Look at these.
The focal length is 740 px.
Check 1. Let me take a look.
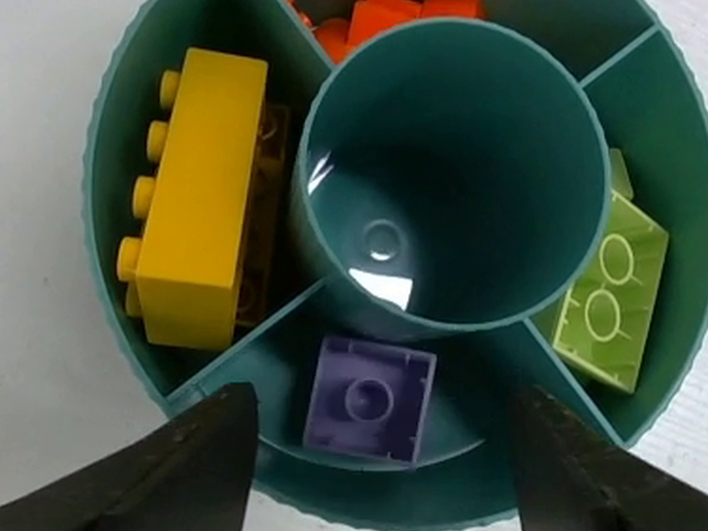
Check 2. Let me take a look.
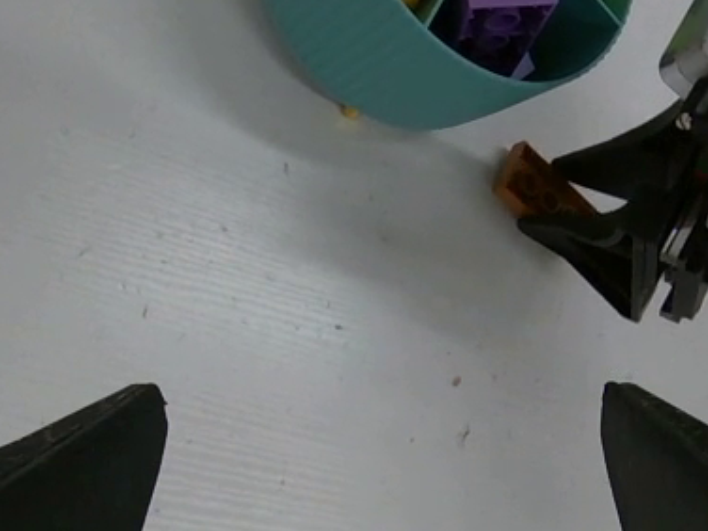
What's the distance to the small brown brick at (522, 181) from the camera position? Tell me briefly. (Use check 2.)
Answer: 0.379 m.
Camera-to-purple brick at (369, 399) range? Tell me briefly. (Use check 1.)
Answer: Close to 0.177 m.
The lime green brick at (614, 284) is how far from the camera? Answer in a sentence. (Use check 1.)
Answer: The depth is 0.185 m.
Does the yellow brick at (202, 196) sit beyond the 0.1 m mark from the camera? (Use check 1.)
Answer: Yes
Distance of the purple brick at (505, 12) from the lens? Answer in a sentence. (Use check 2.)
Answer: It's 0.261 m away.
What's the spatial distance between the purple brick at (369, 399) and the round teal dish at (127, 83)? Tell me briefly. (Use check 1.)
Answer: Somewhere around 0.090 m.
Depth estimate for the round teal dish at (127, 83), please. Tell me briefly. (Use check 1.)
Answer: 0.168 m.
